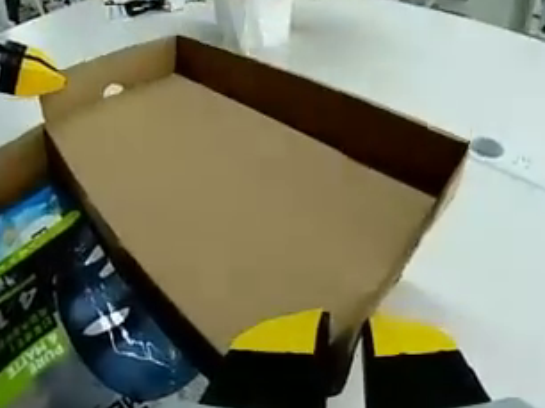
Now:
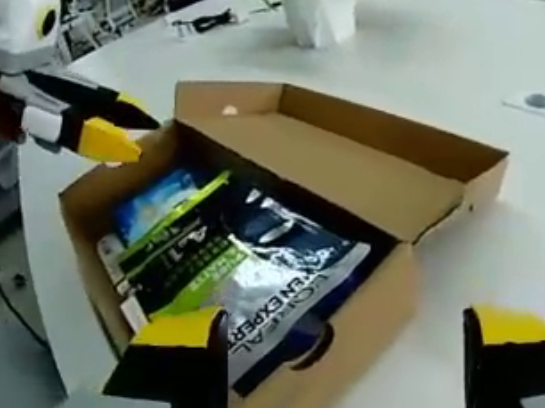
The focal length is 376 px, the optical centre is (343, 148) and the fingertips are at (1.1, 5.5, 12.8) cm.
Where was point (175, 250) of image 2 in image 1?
[0, 312]
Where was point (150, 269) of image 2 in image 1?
out of view
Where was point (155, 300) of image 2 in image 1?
out of view
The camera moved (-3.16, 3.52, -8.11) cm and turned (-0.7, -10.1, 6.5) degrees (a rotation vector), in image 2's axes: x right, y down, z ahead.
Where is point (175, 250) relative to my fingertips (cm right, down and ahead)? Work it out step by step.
Same point in image 1: (0, 312)
Lens distortion: too large to triangulate
Depth by eye ~ 23.5 cm
Right of the camera ~ -11.7 cm
Down from the camera ~ 7.0 cm
Offset = (right, down, depth) - fingertips = (-11.7, 7.0, 23.5) - (1.1, 5.5, 12.8) = (-12.8, 1.5, 10.7) cm
If I closed now, would that point be between the fingertips? no
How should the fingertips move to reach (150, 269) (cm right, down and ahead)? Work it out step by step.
Same point in image 1: out of view, so can't triangulate
Depth by eye ~ 22.5 cm
Right of the camera ~ -13.3 cm
Down from the camera ~ 8.3 cm
Offset = (right, down, depth) - fingertips = (-13.3, 8.3, 22.5) - (1.1, 5.5, 12.8) = (-14.4, 2.8, 9.7) cm
If I closed now, would that point be between the fingertips? no
